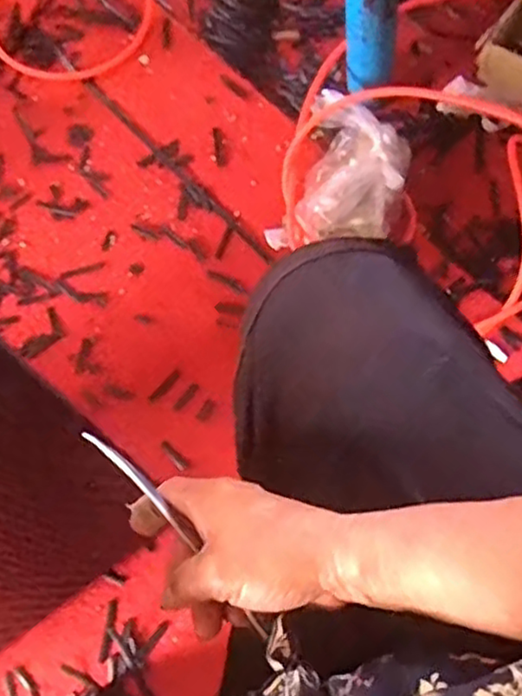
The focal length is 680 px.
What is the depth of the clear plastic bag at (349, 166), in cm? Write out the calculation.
Opposite edges: (354, 104), (354, 237)
True span ≈ 16.0 cm
Span in the image = 237 - 104 = 133 px
Distance = focal length × true span / span in the image = 680 × 16.0 / 133 = 81.8 cm
